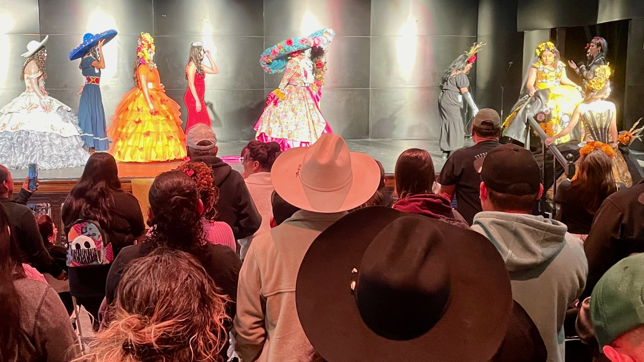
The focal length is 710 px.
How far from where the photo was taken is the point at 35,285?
5.79 feet

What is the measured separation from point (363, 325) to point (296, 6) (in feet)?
36.0

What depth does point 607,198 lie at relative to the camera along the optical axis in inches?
110

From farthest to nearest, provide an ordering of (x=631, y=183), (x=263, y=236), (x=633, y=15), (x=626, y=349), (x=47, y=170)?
(x=633, y=15), (x=47, y=170), (x=631, y=183), (x=263, y=236), (x=626, y=349)

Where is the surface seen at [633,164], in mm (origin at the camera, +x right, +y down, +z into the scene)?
(2773, -149, 6541)

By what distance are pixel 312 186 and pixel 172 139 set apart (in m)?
6.09

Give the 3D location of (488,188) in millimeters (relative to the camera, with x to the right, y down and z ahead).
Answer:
(491, 22, 2137)

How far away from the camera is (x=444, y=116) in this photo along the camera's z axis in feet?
30.6

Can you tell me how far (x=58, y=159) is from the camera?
26.7 ft

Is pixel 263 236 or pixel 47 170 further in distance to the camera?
pixel 47 170

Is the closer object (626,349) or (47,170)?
(626,349)

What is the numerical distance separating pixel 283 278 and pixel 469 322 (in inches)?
37.6

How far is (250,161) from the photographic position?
4355mm

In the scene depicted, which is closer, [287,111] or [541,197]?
[541,197]

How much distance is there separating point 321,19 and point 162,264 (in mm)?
10686

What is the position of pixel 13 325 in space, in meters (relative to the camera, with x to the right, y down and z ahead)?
(-0.75, 0.35, 1.68)

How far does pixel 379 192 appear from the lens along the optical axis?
328 cm

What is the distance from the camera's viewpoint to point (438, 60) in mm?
12293

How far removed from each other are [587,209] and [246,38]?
8.77 meters

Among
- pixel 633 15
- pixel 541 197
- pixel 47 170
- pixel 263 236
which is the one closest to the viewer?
pixel 263 236

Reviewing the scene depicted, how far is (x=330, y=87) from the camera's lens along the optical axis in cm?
1210

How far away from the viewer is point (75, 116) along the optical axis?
8.74 meters

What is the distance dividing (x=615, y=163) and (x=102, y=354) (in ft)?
18.3
